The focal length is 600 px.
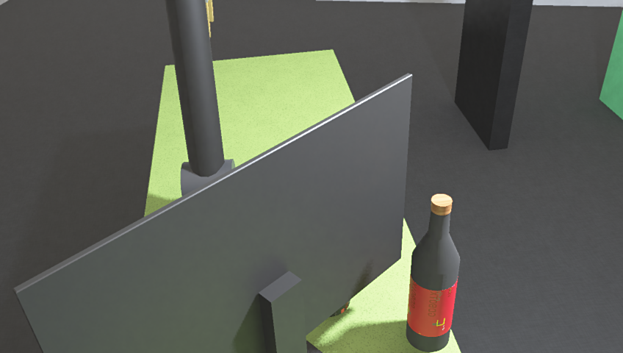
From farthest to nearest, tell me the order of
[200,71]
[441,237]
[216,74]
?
1. [216,74]
2. [200,71]
3. [441,237]

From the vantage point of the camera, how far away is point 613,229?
7.384ft

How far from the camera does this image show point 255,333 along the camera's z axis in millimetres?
816

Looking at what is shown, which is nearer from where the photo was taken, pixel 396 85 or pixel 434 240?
pixel 396 85

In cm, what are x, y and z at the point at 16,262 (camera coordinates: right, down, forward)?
(-109.6, 32.1, 223.4)

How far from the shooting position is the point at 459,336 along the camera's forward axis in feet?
6.147

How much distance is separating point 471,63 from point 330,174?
2.189m

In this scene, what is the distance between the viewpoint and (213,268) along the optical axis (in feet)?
2.305

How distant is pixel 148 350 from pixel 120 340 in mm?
47

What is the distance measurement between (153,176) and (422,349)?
0.807 metres

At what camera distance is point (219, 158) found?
1245 millimetres

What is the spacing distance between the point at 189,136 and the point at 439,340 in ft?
2.023

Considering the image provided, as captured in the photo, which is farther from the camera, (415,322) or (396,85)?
(415,322)

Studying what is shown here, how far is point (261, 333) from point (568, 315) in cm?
143.0

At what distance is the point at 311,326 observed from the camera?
3.005 feet

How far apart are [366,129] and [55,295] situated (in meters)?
0.442

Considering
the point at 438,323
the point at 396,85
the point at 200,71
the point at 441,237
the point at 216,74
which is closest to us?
the point at 396,85

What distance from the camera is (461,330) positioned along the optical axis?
189.2cm

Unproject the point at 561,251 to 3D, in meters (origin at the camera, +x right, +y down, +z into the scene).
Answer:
(0.900, 0.271, 2.162)

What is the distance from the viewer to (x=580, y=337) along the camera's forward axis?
185.2cm

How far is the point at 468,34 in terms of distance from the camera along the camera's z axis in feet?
9.166

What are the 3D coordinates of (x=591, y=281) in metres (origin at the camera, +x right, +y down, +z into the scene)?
(0.949, 0.355, 2.040)

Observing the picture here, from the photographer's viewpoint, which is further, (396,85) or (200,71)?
(200,71)
